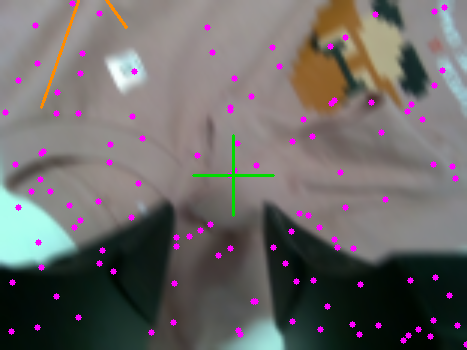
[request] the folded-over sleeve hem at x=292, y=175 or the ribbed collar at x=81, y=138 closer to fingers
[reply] folded-over sleeve hem
